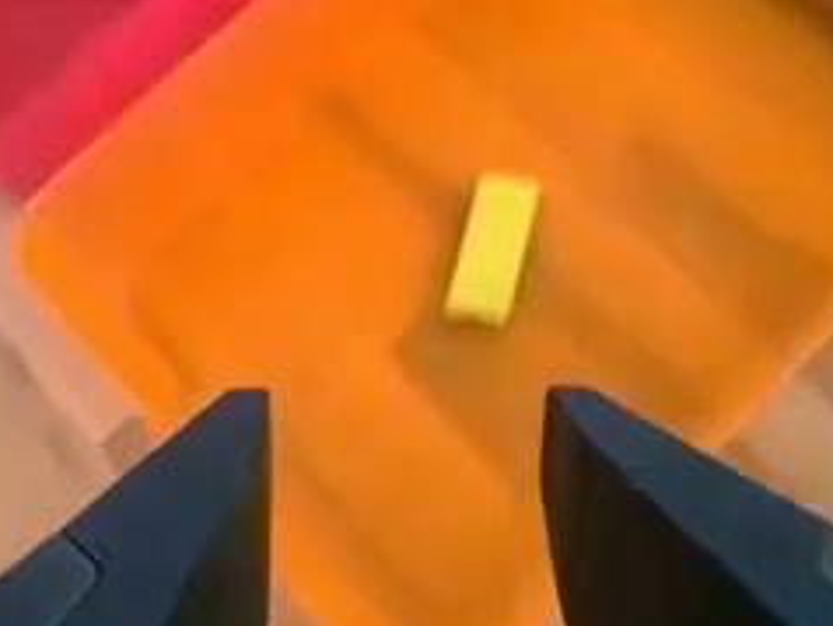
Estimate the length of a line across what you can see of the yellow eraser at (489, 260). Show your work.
Real span ~ 5.1 cm
Opposite edges: (474, 322), (510, 176)
Span in the image = sqrt((510 - 474)**2 + (322 - 176)**2) = 150 px
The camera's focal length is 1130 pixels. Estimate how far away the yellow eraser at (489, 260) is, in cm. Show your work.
Distance from the camera = focal length * real span / span in the image = 1130 * 5.1 / 150 = 38.4 cm
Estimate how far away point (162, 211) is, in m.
0.393
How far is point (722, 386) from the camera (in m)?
0.351
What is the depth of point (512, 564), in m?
0.347
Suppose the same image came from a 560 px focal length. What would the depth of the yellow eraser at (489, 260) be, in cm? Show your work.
Distance from the camera = focal length * real span / span in the image = 560 * 5.1 / 150 = 19.0 cm
